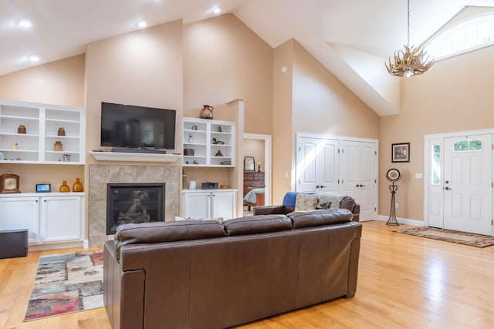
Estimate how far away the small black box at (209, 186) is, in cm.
653.3
